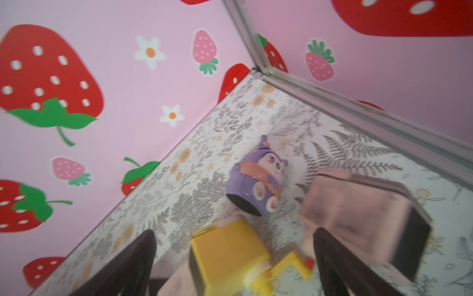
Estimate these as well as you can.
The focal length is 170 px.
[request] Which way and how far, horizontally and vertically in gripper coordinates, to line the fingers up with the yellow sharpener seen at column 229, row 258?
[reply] 0.6 centimetres left / 9.3 centimetres down
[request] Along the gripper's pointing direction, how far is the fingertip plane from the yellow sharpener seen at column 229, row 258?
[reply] 4.6 centimetres
